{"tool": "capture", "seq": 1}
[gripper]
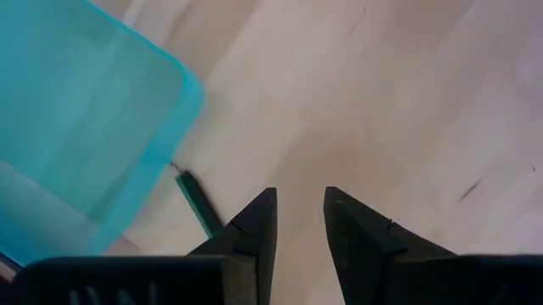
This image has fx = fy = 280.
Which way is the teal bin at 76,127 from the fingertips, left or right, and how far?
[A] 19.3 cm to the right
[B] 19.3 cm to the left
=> B
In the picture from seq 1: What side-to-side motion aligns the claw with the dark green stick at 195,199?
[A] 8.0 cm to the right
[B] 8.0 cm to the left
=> B
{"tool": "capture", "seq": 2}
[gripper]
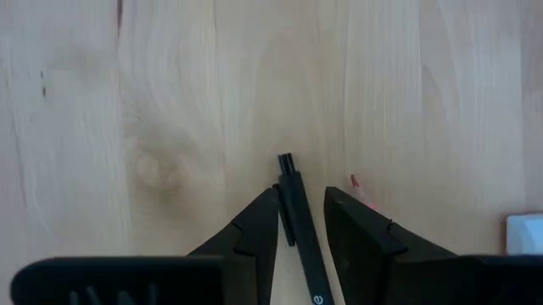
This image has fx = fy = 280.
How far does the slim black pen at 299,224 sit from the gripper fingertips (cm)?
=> 1.9 cm
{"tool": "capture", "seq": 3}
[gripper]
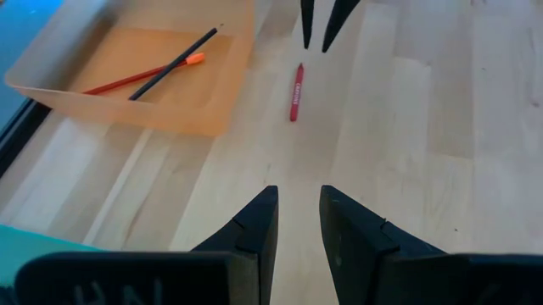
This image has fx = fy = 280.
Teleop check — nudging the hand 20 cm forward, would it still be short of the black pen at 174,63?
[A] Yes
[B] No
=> A
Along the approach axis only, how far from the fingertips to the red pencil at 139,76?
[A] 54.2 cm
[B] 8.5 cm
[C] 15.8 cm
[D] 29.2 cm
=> D
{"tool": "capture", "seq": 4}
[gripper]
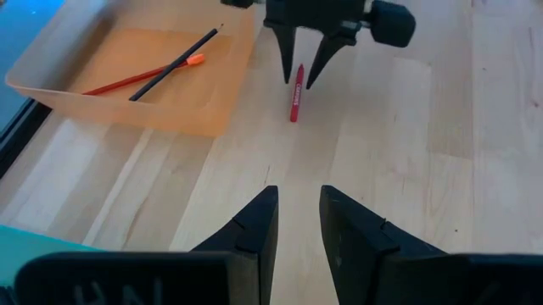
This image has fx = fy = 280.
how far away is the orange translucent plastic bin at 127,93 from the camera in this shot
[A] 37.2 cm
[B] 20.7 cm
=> A
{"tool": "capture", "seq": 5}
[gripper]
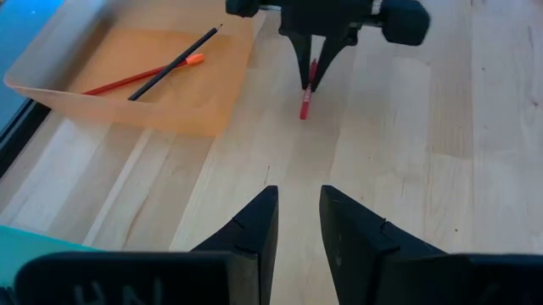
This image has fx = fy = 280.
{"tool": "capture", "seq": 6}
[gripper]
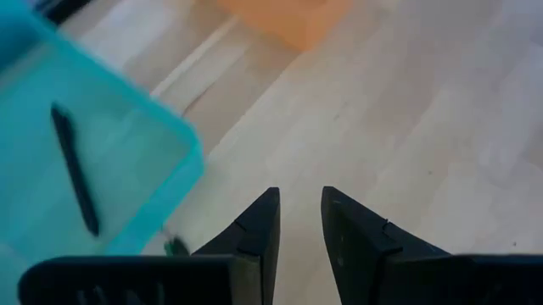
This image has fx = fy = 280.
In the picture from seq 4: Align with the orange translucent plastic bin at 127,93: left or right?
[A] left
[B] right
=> A
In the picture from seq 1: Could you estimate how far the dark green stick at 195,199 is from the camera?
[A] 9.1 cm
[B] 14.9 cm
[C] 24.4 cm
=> C
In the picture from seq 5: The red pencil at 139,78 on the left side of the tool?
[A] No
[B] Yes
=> B
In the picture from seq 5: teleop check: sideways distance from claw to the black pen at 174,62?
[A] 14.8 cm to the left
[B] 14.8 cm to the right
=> A
